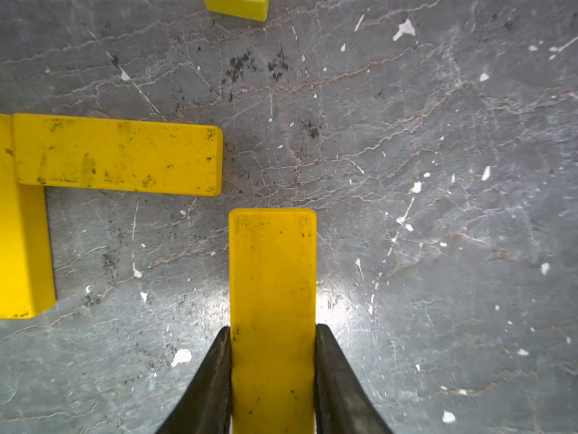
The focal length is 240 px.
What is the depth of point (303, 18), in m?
0.116
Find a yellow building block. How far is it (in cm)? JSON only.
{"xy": [132, 156], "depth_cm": 10.8}
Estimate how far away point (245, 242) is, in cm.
7.5
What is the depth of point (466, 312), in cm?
13.5
